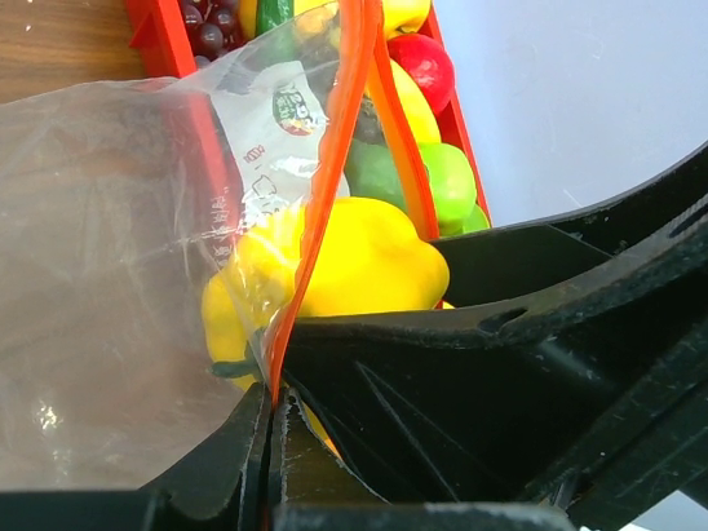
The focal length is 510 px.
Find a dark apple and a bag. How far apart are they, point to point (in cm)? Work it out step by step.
Dark apple: at (421, 57), depth: about 42.8 cm
Bag: at (60, 226), depth: about 31.1 cm
Offset in the image plane: about 30.2 cm
Depth offset = 42.8 - 31.1 = 11.7 cm
Distance = sqrt(offset in the image plane^2 + depth offset^2) = sqrt(30.2^2 + 11.7^2) = 32.4 cm
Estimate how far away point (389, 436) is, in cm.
12.8
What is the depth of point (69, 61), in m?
0.340
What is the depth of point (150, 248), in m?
0.319
